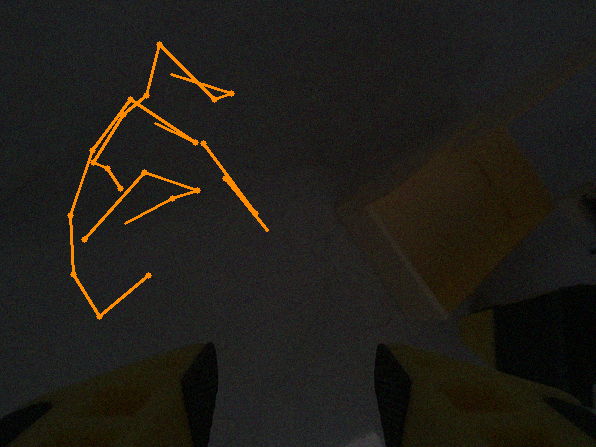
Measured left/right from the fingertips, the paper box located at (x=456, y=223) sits 13.8 cm to the right.
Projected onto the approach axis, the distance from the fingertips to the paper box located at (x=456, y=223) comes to 20.9 cm.
